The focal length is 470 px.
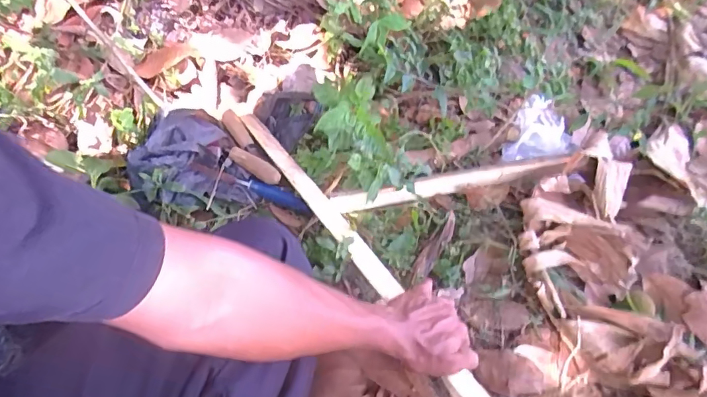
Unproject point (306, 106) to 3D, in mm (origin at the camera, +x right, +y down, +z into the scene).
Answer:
(-78, -153, 790)

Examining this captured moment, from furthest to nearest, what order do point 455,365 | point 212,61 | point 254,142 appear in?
point 212,61 > point 254,142 > point 455,365

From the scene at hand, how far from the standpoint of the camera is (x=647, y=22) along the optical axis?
1104 millimetres

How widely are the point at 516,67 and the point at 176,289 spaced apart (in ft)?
3.075

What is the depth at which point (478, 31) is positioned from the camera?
1009 mm

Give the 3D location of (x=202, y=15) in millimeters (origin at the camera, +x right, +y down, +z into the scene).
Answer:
(-287, -348, 901)

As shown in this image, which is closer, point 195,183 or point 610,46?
point 195,183

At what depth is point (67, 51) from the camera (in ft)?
2.537

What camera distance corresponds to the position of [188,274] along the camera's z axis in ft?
0.998

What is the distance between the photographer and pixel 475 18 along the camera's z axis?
3.426ft

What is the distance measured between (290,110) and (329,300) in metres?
0.440

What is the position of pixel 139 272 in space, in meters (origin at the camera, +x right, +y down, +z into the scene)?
(-0.124, 0.043, 0.276)

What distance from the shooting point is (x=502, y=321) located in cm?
65.3

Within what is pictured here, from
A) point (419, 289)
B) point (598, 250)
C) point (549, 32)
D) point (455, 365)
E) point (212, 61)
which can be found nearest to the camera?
point (455, 365)

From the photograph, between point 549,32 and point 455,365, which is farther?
point 549,32

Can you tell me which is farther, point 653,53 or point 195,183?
point 653,53

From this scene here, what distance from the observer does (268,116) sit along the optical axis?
0.802m

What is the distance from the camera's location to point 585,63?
103.2 cm

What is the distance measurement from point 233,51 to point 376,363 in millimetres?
619

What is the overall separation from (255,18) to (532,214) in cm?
64.7

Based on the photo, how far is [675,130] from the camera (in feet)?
2.792

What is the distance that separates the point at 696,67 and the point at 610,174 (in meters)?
0.462

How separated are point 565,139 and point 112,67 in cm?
79.6
